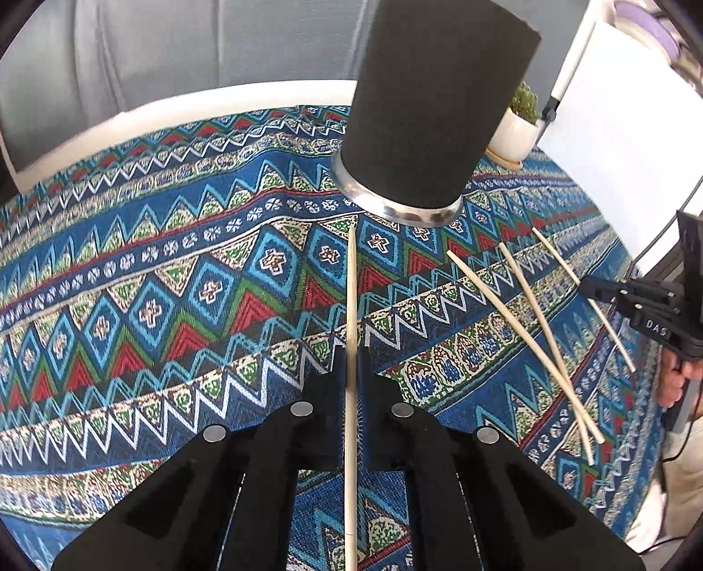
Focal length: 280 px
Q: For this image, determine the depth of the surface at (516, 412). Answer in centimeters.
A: Close to 13.2 centimeters.
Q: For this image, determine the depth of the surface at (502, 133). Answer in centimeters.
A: Close to 28.5 centimeters.
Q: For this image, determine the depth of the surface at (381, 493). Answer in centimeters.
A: Close to 9.9 centimeters.
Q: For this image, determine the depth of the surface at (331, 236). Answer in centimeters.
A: Close to 17.5 centimeters.
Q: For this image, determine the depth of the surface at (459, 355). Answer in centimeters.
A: Close to 14.5 centimeters.
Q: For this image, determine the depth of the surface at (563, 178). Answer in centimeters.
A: Close to 39.2 centimeters.
